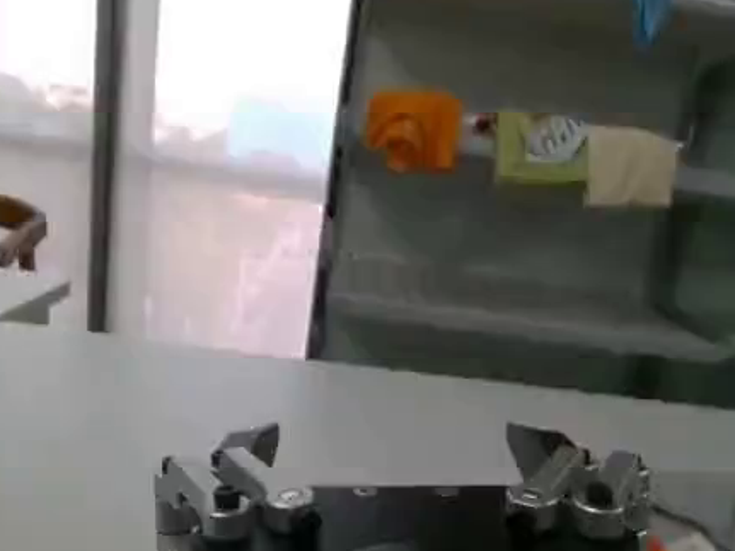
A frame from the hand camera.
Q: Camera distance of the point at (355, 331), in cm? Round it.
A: approximately 157 cm
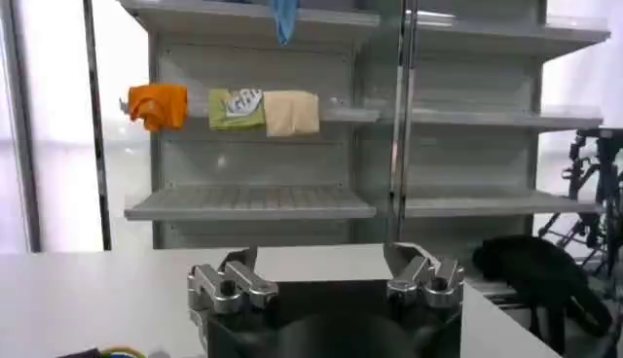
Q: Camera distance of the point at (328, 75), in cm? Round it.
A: approximately 153 cm
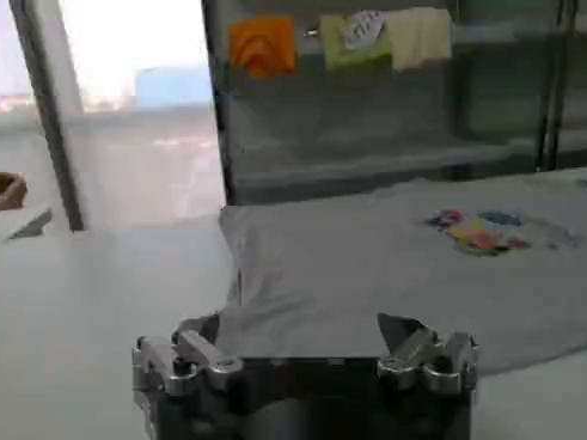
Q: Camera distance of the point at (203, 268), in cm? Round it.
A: approximately 45 cm
